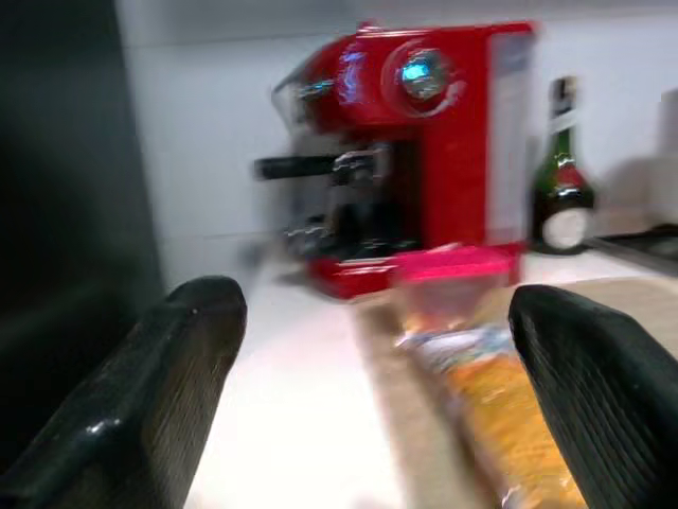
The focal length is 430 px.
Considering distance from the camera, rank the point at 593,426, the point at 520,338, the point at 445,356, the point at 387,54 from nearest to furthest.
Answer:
1. the point at 593,426
2. the point at 520,338
3. the point at 445,356
4. the point at 387,54

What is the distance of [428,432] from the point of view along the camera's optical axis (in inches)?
8.98

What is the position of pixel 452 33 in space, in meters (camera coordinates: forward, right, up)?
(0.429, 0.110, 0.219)

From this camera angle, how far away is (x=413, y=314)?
0.362m

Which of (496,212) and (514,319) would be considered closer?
(514,319)

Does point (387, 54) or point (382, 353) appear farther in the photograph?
point (387, 54)

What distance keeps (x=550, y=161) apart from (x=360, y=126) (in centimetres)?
31.3

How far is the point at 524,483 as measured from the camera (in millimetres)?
179

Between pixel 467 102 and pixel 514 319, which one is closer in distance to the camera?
pixel 514 319

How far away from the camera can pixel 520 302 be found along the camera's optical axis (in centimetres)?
9.6

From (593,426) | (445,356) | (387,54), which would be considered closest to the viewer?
(593,426)

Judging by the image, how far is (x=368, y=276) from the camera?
0.473 m

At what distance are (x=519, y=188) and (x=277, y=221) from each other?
37.2cm

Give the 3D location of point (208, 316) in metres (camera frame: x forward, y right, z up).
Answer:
(0.078, -0.024, -0.011)

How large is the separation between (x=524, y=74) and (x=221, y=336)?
0.477 meters

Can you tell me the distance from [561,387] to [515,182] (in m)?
0.444

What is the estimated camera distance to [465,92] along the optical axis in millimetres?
446

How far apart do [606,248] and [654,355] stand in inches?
24.64

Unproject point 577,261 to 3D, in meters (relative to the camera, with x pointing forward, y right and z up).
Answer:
(0.575, 0.314, -0.010)

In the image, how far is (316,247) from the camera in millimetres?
523

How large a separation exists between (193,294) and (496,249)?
46.3cm

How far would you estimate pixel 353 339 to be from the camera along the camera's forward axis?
0.349m

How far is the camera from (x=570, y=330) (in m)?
0.077
